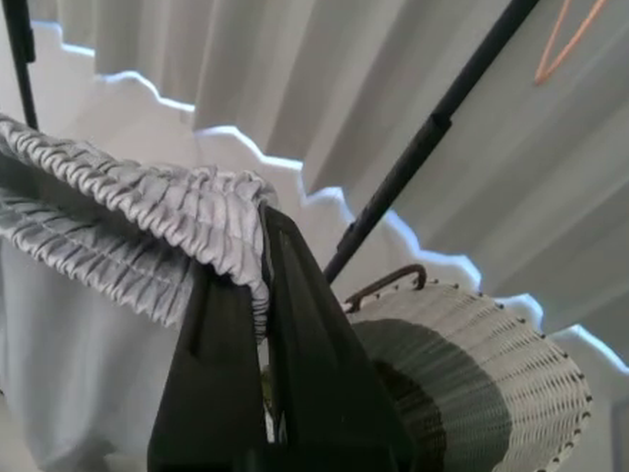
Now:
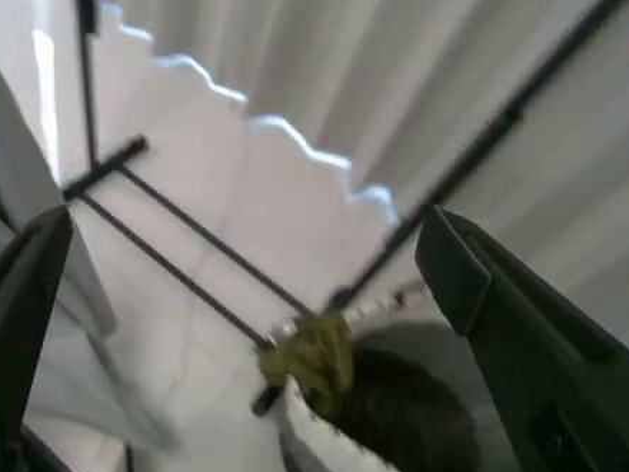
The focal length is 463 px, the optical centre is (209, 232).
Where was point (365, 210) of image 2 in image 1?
[321, 211]
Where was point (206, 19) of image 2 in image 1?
[148, 33]
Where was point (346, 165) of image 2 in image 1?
[299, 168]
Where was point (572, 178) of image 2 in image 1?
[508, 168]
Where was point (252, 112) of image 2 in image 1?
[201, 123]
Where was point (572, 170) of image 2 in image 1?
[507, 162]
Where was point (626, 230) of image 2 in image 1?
[560, 214]
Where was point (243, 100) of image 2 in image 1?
[192, 112]
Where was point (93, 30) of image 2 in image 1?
[30, 59]
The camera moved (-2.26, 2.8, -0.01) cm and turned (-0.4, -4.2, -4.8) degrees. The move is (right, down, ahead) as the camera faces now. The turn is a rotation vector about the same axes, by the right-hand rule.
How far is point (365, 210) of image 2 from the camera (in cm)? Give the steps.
Match in image 1: (321, 211)
Lens distortion: small
Corrected for the turn = (321, 211) rotated by (0.4, 4.2, 4.8) degrees = (359, 218)
Disparity in y = 218 - 210 = 8 px, too small to triangulate
Depth by eye: about 138.8 cm
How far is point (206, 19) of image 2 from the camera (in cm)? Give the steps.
Match in image 1: (148, 33)
Lens distortion: small
Corrected for the turn = (148, 33) rotated by (0.4, 4.2, 4.8) degrees = (199, 27)
Disparity in y = 27 - 19 = 8 px, too small to triangulate
Depth by eye: about 146.9 cm
